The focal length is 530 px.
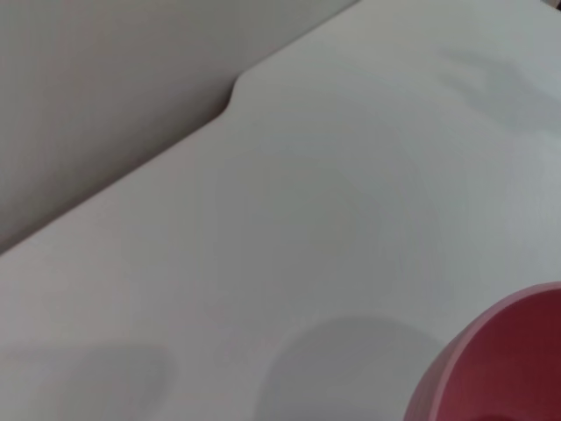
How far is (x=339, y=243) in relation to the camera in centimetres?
35.7

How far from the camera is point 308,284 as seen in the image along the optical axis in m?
0.334

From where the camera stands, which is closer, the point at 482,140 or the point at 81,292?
the point at 81,292

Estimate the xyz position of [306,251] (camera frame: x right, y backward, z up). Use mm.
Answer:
(21, -349, -25)

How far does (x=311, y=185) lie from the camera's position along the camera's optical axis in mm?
385

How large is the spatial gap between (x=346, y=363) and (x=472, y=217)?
0.154 metres

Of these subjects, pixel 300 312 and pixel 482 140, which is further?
pixel 482 140

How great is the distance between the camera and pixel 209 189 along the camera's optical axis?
1.214 ft

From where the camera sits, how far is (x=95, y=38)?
1.012 feet

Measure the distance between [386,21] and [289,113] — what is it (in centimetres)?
17.6

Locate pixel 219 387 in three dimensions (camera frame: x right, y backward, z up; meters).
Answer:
(-0.030, -0.288, -0.094)

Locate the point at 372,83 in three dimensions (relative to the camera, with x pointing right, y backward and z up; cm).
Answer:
(8.5, -46.6, 11.2)

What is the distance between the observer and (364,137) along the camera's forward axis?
42.3 cm

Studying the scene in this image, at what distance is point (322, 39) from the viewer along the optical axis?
0.495 metres

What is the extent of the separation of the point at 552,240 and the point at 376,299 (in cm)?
14.9

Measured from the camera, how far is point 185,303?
1.032 feet

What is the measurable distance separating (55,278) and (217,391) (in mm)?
116

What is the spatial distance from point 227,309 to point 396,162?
0.596 feet

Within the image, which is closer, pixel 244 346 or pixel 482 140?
pixel 244 346

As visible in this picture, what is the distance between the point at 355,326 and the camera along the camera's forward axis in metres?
0.322

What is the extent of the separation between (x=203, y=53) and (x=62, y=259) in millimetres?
180
